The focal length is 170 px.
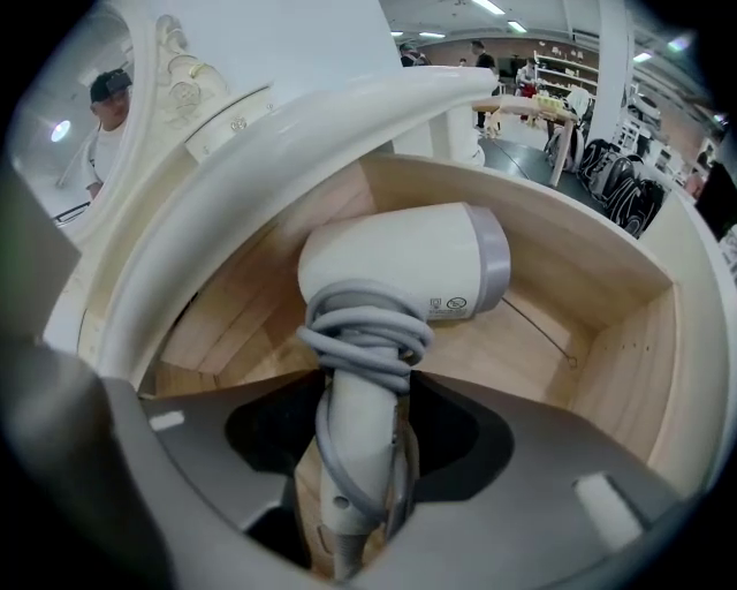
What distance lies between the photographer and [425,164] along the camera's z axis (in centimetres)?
10.4

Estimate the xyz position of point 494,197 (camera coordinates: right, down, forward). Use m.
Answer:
(0.077, -0.057, 0.085)

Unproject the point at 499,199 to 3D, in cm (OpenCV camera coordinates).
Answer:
(7.9, -5.6, 8.3)

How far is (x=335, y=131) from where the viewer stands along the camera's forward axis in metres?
0.058

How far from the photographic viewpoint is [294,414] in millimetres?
61

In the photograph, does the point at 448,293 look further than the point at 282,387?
Yes

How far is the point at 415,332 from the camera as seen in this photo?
0.264ft

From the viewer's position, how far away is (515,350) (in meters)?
0.099

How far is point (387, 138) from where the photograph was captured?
0.231 ft

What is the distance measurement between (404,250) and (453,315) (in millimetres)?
48

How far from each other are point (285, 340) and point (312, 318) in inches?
3.69

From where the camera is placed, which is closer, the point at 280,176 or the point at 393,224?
the point at 280,176

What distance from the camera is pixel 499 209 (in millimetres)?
87

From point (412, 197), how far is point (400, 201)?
1.5 cm

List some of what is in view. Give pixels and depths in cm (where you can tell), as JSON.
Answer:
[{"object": "grey cord", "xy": [363, 334]}, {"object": "hair dryer", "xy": [403, 270], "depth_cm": 8.6}]

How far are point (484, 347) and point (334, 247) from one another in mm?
123

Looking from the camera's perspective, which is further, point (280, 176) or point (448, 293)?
point (448, 293)

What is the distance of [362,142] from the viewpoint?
0.066 metres
